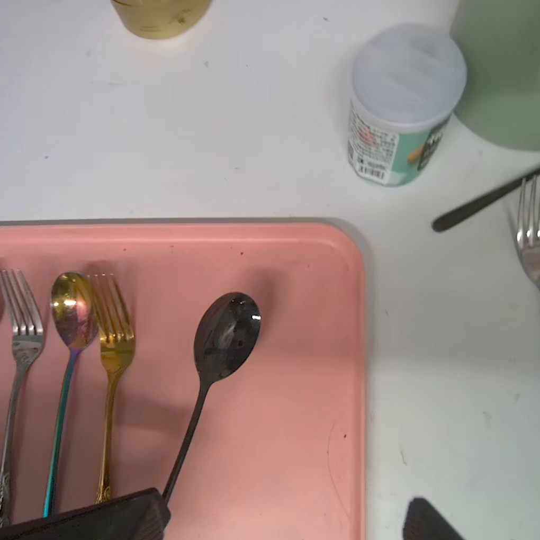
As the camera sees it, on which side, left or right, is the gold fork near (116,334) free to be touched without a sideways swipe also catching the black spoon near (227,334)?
left
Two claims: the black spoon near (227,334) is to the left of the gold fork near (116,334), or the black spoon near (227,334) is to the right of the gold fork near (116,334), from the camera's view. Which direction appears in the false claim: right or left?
left
